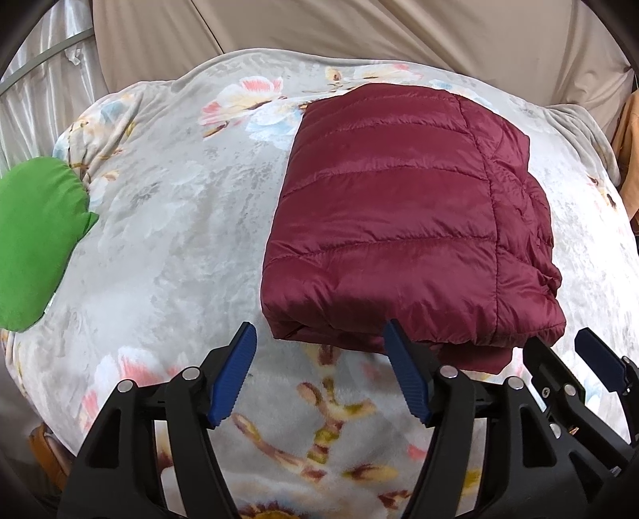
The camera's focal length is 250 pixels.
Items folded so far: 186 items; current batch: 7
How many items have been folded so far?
186 items
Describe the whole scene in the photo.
A dark red quilted item lies on a pale floral fabric surface, with a rounded green object at the left edge. Black gripper fingers with blue pads reach in from the bottom, and beige fabric hangs or drapes behind the surface.
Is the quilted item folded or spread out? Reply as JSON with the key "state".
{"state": "folded"}
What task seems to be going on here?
Folding or handling a quilted garment
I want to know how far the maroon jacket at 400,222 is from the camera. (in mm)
144mm
